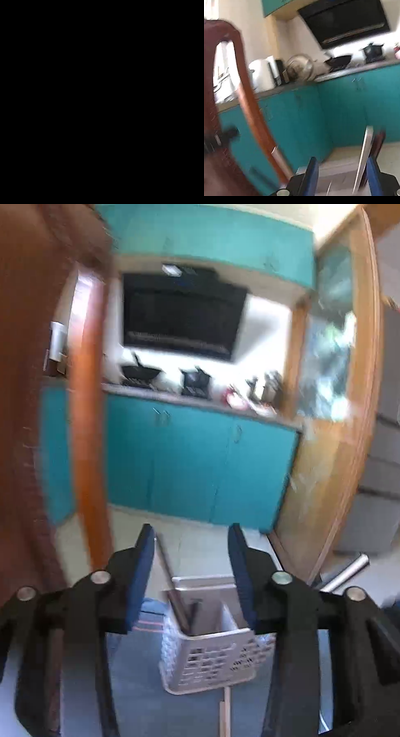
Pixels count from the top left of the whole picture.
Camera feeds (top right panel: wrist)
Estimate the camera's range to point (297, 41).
217 centimeters
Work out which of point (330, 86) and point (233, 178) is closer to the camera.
point (233, 178)
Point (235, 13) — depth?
164 centimeters
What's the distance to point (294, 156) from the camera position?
118 centimeters
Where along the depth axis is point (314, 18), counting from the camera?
176 centimeters
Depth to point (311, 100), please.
152 centimeters
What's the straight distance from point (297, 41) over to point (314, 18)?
46 centimeters
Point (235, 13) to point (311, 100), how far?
132 centimeters
